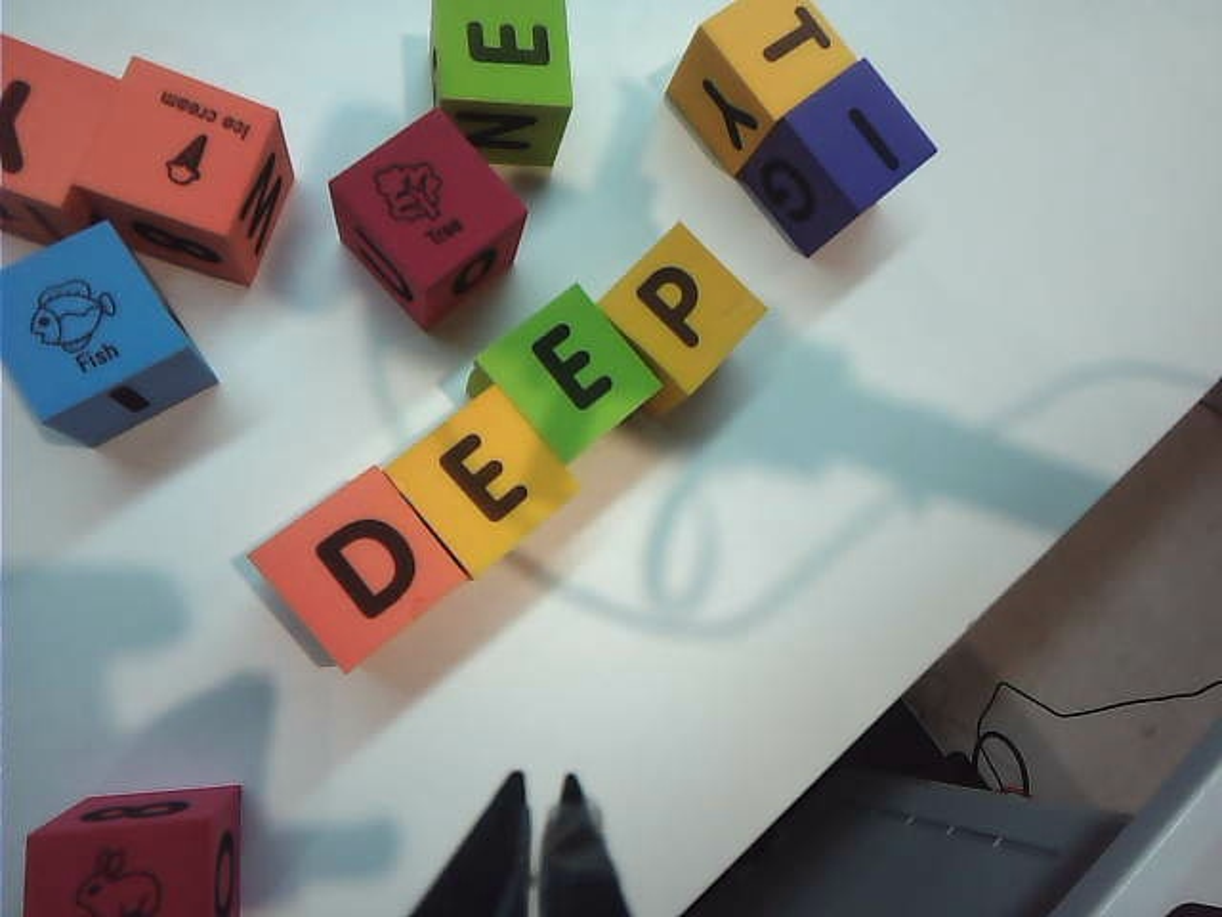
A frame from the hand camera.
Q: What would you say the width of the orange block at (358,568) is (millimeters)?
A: 49 mm
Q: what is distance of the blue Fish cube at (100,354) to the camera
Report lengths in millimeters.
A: 280 mm
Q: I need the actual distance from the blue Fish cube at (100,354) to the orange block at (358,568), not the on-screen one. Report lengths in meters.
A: 0.107 m
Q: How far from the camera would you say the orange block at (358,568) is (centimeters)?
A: 29.0 cm
